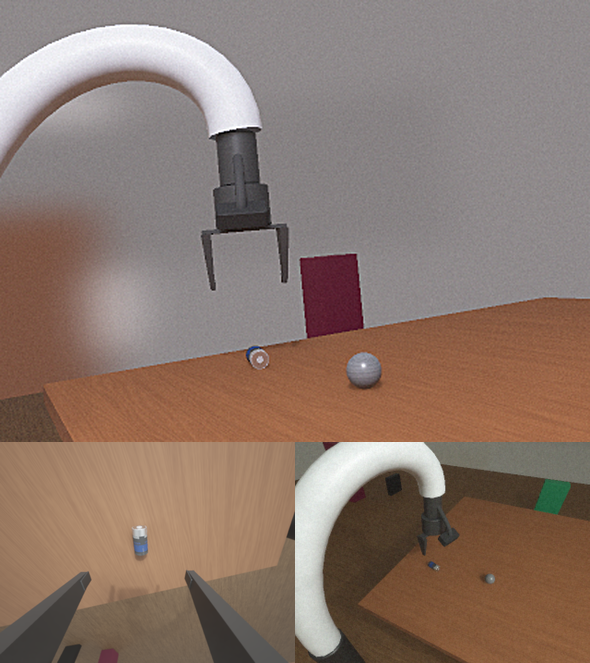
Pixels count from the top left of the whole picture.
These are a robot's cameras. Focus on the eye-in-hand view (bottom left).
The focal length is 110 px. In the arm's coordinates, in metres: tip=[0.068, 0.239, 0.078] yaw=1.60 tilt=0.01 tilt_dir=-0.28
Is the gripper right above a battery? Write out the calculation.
Battery: pixel (140, 540)
Spot straight below the gripper: (141, 539)
Gap right in the image ~ -0.002 m
Gap up in the image ~ -0.001 m
Image right, in the arm's axes = (cos(yaw), sin(yaw)) = (cos(1.60), sin(1.60)) = (-0.029, 1.000)
Image up, in the arm's axes = (-sin(yaw), cos(yaw)) = (-1.000, -0.029)
Move = gap right * image right + gap up * image up = -0.002 * (-0.029, 1.000) + (-0.001) * (-1.000, -0.029) = (0.001, -0.002) m
Goal = tip + move = (0.068, 0.239) + (0.001, -0.002) = (0.069, 0.237) m
Length of the move = sqrt(0.001**2 + (-0.002)**2) = 0.002 m
Lined up (within 0.02 m)? 0.002 < 0.02, so yes
